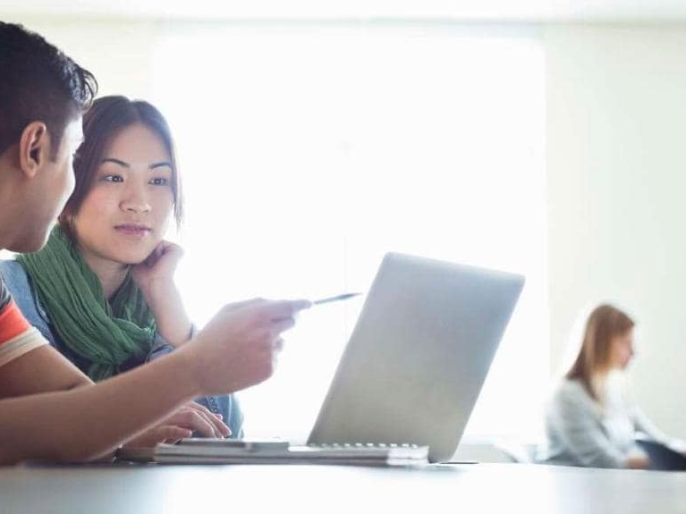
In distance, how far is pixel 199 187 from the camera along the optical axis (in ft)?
20.7

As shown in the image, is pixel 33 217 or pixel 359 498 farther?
pixel 33 217

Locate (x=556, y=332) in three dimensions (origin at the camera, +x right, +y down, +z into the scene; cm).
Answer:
(109, 38, 651)

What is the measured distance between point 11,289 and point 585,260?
15.5 ft

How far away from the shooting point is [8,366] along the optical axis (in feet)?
5.73

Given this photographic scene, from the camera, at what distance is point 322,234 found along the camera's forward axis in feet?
21.0

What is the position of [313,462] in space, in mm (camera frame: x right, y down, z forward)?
(-34, 234, 1447)

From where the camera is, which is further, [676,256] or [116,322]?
[676,256]

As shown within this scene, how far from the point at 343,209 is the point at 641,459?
2.23m

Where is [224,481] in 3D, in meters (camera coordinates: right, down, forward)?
(-0.09, 0.17, 0.94)

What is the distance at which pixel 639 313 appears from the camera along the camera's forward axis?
259 inches

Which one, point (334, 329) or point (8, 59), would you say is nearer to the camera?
point (8, 59)

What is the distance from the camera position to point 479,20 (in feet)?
21.5

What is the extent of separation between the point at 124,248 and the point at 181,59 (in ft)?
13.7

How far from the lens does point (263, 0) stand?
245 inches

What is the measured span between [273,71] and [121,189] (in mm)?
4128

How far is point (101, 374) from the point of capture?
7.54 feet

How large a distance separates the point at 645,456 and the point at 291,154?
2494mm

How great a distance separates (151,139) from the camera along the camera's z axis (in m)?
2.50

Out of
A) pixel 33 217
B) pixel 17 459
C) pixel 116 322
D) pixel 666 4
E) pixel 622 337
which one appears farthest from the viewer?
pixel 666 4

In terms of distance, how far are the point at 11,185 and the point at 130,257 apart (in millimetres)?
933

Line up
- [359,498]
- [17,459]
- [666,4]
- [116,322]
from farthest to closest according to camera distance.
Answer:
[666,4], [116,322], [17,459], [359,498]

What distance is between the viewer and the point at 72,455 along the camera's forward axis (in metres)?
1.35
